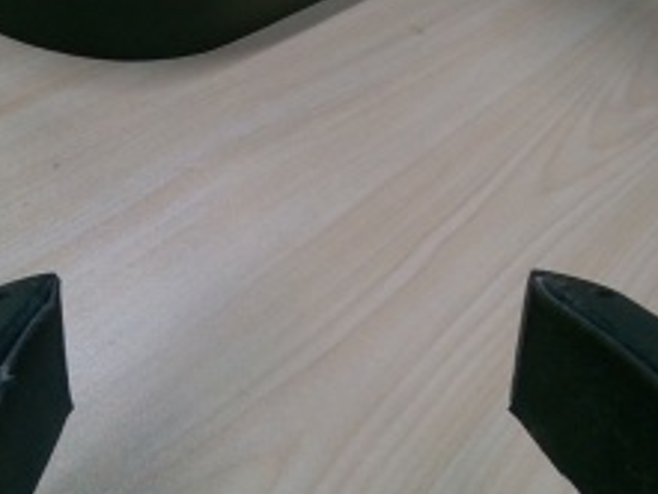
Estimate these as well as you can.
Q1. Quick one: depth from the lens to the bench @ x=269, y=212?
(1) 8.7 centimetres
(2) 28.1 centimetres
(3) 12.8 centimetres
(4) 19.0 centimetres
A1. (4) 19.0 centimetres

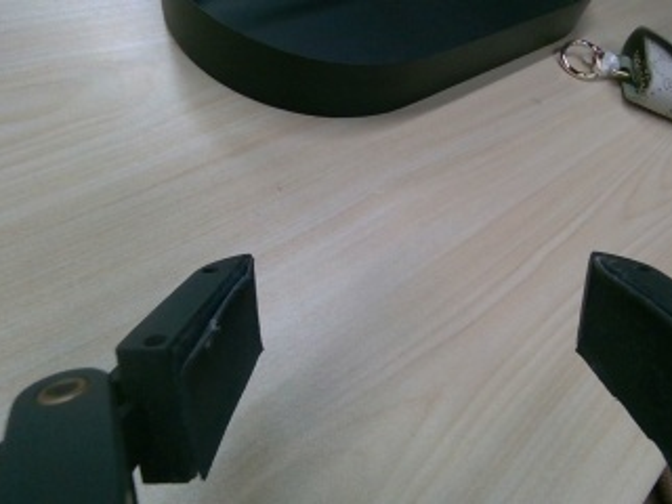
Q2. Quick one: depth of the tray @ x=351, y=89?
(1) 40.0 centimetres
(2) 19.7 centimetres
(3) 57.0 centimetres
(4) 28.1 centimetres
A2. (2) 19.7 centimetres

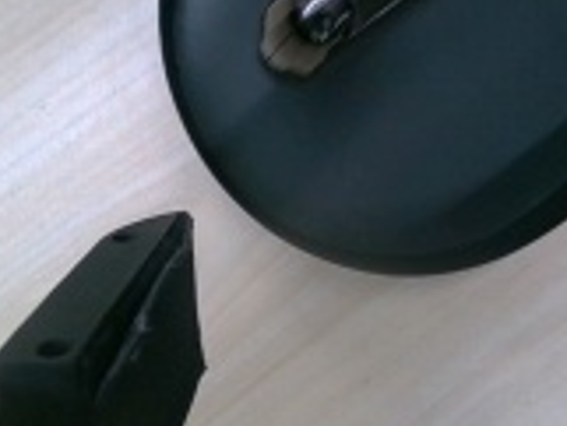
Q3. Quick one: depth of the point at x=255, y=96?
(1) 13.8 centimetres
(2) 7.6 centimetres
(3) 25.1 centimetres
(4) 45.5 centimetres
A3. (3) 25.1 centimetres

